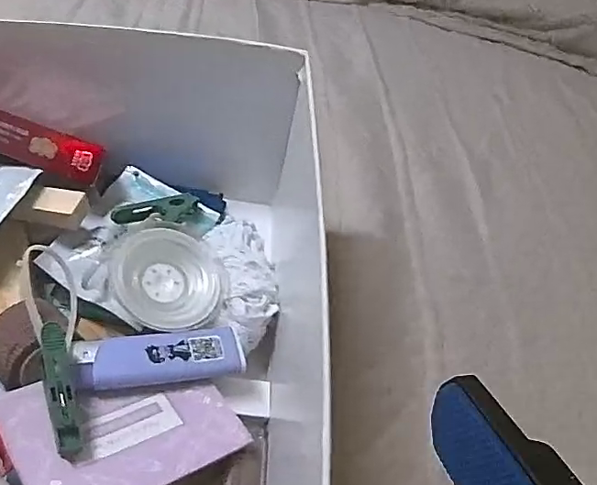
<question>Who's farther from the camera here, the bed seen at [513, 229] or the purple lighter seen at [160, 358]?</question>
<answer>It would be the bed.</answer>
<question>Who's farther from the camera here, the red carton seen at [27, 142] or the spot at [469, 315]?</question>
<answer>It would be the spot at [469, 315].</answer>
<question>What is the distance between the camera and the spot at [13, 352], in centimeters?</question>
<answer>That's 20.9 centimeters.</answer>
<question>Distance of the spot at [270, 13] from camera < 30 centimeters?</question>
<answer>No.</answer>
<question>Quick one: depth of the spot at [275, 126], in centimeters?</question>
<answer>Depth: 32.2 centimeters.</answer>
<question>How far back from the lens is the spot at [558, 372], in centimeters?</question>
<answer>33.3 centimeters or so.</answer>
